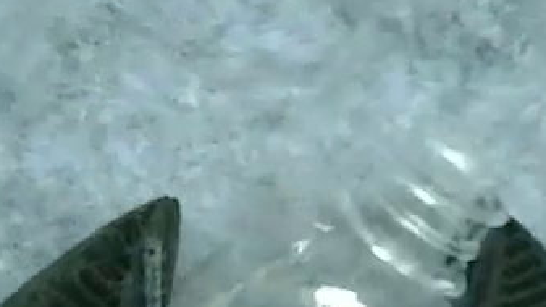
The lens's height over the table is 11.3 cm.
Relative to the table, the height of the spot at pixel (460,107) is 0.0 cm.
